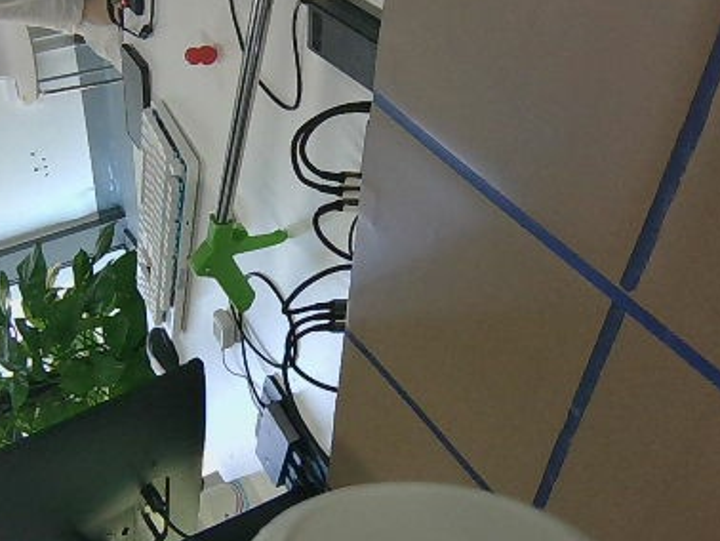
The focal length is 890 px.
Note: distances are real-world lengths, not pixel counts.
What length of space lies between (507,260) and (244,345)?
0.70 m

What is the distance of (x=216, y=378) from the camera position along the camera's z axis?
138.3 cm

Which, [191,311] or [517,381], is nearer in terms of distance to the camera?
[517,381]

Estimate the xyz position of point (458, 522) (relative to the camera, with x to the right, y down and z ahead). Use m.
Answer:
(0.014, 0.036, 0.127)

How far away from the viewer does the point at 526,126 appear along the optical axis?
1.691 feet

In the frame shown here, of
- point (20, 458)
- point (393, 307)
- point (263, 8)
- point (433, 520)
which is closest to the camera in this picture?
point (433, 520)

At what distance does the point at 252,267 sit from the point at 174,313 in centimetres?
37.7

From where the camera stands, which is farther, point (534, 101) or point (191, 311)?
point (191, 311)

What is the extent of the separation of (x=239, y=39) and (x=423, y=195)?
15.98 inches

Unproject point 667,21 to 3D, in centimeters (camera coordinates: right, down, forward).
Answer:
(14.1, -11.5, 41.7)

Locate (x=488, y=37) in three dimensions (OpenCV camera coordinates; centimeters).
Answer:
(7.4, -13.5, 51.8)

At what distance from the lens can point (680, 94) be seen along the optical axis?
0.42 metres

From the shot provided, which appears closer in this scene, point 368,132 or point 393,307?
point 368,132

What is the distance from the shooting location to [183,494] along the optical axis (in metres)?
1.11

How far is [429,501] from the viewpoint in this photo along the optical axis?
0.13 metres

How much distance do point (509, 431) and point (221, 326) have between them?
67.8 cm

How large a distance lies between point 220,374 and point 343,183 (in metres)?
0.66

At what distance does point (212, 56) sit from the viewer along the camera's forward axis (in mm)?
996

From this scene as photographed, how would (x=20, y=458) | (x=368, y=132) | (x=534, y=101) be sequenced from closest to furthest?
(x=534, y=101)
(x=368, y=132)
(x=20, y=458)

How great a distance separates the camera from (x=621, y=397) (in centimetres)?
52.6

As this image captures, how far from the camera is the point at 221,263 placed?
3.153ft

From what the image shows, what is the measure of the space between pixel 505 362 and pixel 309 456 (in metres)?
0.54

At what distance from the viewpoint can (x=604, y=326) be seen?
20.42 inches
